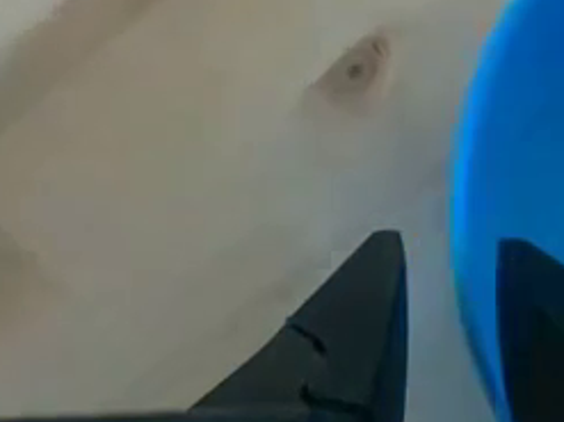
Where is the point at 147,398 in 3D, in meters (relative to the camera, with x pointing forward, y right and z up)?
(0.136, -0.022, -0.032)

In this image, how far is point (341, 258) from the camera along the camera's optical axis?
0.462 feet

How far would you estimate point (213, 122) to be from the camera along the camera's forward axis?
0.142 metres

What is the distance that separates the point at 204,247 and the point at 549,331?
0.075 metres

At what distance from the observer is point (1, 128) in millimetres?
139

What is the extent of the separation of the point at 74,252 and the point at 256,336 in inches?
1.39

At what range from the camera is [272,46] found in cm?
14.5

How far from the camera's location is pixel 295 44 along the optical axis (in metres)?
0.145

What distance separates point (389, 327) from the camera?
0.250 feet

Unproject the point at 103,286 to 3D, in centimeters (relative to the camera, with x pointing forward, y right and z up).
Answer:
(13.7, -3.0, -1.3)

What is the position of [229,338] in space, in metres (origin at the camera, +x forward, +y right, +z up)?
(0.138, -0.009, -0.022)

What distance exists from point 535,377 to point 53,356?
8.5 centimetres

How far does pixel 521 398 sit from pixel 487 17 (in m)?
0.088

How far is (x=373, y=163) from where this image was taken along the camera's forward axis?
143 mm

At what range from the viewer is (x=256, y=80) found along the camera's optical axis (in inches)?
5.65

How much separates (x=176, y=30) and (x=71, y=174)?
3.3cm

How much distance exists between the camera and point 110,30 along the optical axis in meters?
0.143

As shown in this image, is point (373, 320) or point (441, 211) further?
point (441, 211)

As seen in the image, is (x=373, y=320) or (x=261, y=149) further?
(x=261, y=149)
